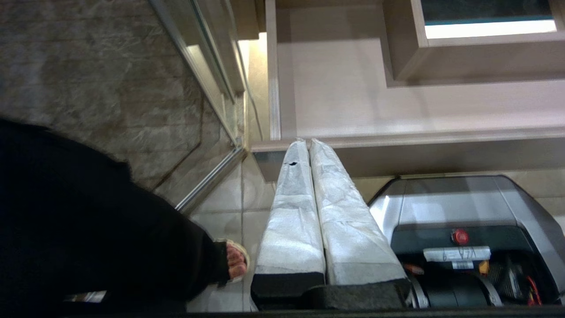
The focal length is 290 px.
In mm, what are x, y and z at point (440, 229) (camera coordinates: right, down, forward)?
(289, 120, 501)

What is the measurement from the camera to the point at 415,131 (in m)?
0.543

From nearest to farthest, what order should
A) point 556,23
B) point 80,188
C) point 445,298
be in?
1. point 80,188
2. point 445,298
3. point 556,23

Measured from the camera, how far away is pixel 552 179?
77.4 cm

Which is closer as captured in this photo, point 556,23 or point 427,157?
point 427,157

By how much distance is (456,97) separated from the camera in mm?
561

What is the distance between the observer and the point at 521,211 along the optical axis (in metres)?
0.513

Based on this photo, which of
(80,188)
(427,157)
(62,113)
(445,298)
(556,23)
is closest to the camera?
(80,188)

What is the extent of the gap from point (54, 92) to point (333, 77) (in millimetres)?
745

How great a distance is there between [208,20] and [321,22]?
24.1 cm

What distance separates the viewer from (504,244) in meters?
0.500

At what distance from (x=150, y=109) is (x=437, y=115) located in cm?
69.3

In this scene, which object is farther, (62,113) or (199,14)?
(62,113)

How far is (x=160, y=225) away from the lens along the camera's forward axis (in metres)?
0.388

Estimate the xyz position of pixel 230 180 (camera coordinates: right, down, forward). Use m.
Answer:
(-0.125, 0.050, 0.747)

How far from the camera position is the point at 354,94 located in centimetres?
56.2

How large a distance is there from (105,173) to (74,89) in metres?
0.637

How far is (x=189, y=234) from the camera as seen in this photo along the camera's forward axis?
490 millimetres

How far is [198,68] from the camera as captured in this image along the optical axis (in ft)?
1.333

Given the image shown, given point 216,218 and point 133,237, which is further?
point 216,218

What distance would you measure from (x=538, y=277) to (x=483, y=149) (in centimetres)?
31.4

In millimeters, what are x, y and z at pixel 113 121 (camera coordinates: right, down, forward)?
(-437, -106, 758)

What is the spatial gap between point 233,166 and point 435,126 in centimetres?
47.6
